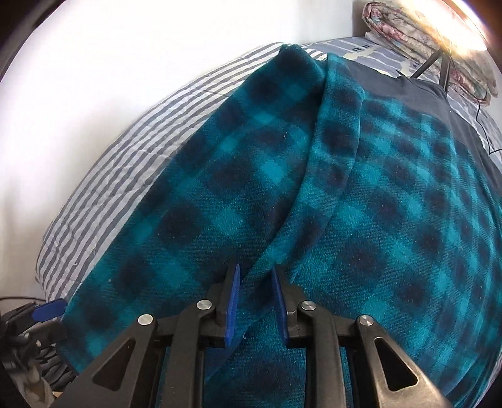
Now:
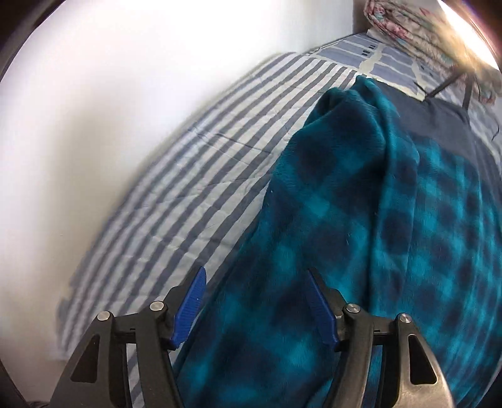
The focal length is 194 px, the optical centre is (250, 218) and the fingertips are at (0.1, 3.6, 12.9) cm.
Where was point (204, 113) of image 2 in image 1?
[198, 79]
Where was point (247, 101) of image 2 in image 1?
[233, 72]
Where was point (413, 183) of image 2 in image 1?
[355, 107]
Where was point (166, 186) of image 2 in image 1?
[159, 121]
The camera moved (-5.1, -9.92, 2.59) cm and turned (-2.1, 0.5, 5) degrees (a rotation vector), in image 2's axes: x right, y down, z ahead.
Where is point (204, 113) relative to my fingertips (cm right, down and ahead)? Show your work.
Same point in image 1: (198, 79)
Lens distortion: too large to triangulate
Estimated depth ≈ 22.7 cm
Right of the camera ≈ -6.2 cm
Down from the camera ≈ -14.0 cm
Offset = (right, down, depth) - fingertips = (-6.2, -14.0, 22.7) - (0.1, 3.6, 12.9) = (-6.3, -17.6, 9.8) cm
Would closing now pinch that exact spot? no
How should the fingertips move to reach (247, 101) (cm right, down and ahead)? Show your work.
Same point in image 1: (233, 72)
Lens distortion: too large to triangulate
Estimated depth ≈ 22.7 cm
Right of the camera ≈ -0.5 cm
Down from the camera ≈ -15.6 cm
Offset = (right, down, depth) - fingertips = (-0.5, -15.6, 22.7) - (0.1, 3.6, 12.9) = (-0.6, -19.2, 9.8) cm
Would closing now pinch that exact spot? no
